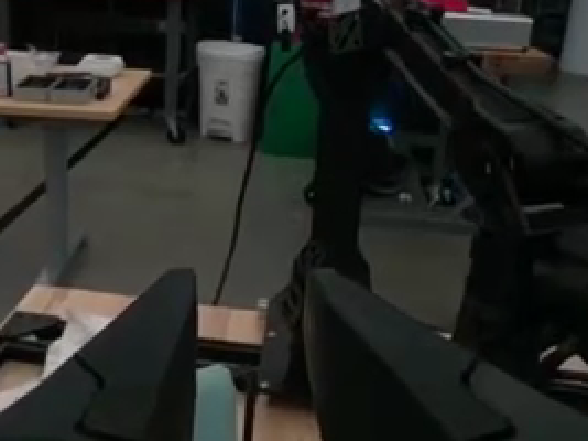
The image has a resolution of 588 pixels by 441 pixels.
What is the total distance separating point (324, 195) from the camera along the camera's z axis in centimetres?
74.0

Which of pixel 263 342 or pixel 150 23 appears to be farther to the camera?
pixel 150 23

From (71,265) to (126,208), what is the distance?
702 mm

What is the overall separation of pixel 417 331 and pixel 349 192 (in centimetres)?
65.2

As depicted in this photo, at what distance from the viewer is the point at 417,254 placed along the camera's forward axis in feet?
11.183

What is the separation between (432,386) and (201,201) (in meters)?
3.818

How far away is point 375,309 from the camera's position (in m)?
0.093

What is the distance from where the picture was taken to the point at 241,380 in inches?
33.38

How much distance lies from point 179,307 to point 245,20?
5292 millimetres

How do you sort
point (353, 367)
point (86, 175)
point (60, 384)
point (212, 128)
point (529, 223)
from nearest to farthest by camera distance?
point (60, 384)
point (353, 367)
point (529, 223)
point (86, 175)
point (212, 128)

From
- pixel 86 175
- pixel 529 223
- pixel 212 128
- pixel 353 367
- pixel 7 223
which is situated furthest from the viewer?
pixel 212 128

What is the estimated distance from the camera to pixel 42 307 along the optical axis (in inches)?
37.47

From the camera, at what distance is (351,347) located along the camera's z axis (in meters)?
0.087

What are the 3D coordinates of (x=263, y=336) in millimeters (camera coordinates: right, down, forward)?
(-40, 139, 868)

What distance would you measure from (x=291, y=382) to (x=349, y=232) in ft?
0.632

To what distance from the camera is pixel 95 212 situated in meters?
3.578

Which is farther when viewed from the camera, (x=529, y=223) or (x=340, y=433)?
(x=529, y=223)

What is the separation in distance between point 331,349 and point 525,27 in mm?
2613

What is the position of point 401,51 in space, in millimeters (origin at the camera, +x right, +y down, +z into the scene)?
(88, -141, 604)

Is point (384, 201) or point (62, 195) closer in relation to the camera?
point (62, 195)

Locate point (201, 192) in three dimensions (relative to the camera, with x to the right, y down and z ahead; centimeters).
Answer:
(-52.5, -15.4, 396.2)

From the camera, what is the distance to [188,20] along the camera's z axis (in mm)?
5010

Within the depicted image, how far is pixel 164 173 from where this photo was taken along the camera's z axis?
4222 mm
